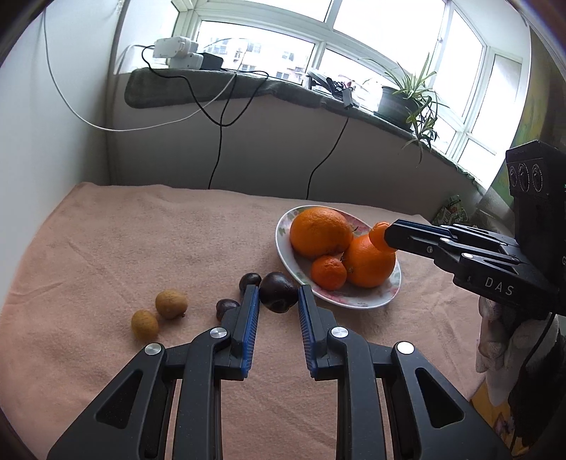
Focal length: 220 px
Estimate the distance between the camera and the towel seen at <106, 248>.
[A] 0.199 m
[B] 0.093 m
A
how far away is the plum seen at <278, 292> from the camera in this shot
[A] 0.024 m
[B] 0.118 m
[C] 0.041 m
[D] 0.070 m
B
Say how far the plum seen at <278, 292> is from the point at <199, 70>.
[A] 0.670 m
[B] 1.042 m
[C] 0.277 m
[D] 0.431 m
D
Tell me if the point at <227, 92> is farther away than the point at <393, 187>.
[A] Yes
[B] No
B
